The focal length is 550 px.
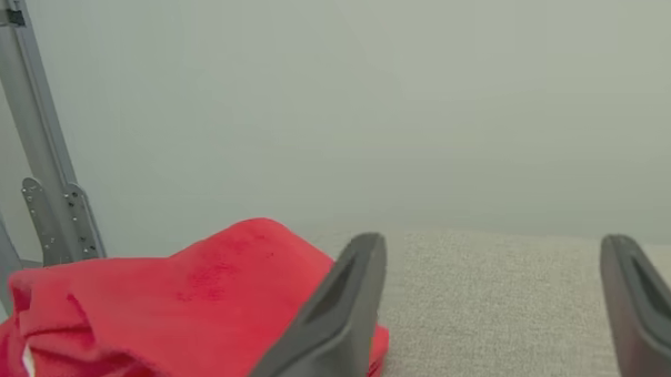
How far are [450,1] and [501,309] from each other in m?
0.443

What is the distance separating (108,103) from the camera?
2.862 ft

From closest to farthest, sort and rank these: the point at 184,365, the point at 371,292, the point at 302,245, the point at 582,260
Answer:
the point at 371,292 < the point at 184,365 < the point at 302,245 < the point at 582,260

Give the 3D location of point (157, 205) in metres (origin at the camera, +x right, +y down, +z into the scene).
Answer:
(-0.264, 0.029, 0.924)

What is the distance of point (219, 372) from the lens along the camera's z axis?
0.229 metres

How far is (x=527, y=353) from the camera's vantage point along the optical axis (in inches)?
11.57

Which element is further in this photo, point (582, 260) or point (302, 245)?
point (582, 260)

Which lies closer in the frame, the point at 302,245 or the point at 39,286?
the point at 39,286

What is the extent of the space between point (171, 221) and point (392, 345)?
0.670m

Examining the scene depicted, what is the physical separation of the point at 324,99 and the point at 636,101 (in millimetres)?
405

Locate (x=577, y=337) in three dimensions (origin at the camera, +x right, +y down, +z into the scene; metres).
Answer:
(0.143, 0.090, 0.299)

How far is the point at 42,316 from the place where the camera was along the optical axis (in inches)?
10.36

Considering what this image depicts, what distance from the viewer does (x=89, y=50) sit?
0.845m

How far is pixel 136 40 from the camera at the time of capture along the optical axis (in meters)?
0.815

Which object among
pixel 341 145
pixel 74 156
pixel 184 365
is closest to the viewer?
pixel 184 365

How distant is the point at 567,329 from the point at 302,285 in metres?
0.164

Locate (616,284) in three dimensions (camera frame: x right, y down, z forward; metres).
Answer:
(0.048, 0.017, 0.086)

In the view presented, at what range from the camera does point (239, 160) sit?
0.841m

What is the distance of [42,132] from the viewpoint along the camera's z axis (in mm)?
917

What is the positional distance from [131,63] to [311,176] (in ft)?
0.922

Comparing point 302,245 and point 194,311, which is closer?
point 194,311

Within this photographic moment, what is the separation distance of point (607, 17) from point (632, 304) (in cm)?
62.8

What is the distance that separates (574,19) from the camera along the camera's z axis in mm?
611
